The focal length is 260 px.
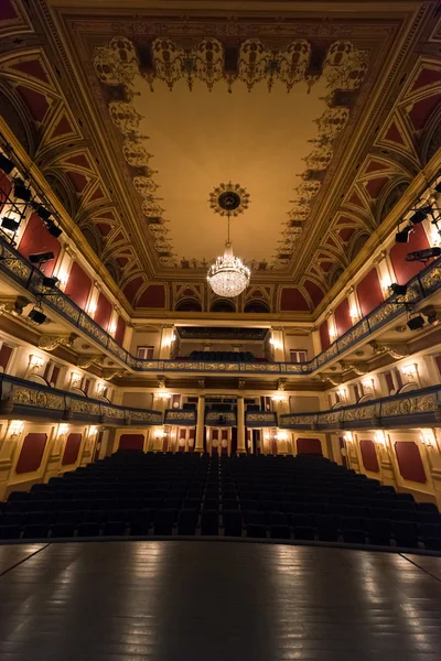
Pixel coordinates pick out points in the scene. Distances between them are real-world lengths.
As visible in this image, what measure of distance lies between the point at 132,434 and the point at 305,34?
15920 millimetres

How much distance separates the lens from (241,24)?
19.3ft

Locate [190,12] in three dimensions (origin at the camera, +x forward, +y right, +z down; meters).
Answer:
(5.65, -0.66, -6.90)

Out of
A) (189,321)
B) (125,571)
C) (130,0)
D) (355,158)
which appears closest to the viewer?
(125,571)

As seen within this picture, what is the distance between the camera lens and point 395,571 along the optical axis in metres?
2.86

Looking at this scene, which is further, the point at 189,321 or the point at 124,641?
the point at 189,321

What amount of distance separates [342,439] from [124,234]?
1407 cm

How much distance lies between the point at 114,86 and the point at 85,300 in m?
7.26

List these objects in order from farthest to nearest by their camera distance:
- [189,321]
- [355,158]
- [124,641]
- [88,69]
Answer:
[189,321] > [355,158] > [88,69] > [124,641]

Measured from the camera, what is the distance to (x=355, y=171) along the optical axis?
8617mm

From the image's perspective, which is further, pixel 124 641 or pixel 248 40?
pixel 248 40

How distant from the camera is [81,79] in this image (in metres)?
6.57

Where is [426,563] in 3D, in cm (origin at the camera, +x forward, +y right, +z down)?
(303, 239, 271)

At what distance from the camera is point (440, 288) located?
591cm

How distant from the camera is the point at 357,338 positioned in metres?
9.33

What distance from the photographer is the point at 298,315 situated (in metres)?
16.4

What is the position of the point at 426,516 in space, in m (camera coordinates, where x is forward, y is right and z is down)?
(4.90, 3.87, 3.49)

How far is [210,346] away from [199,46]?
15.2 metres

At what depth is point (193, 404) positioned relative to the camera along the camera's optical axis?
1599cm

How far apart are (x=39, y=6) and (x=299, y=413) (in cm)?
1564

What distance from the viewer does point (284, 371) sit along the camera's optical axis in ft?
47.7

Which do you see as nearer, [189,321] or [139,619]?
[139,619]

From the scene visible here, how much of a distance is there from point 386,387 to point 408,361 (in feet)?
4.90
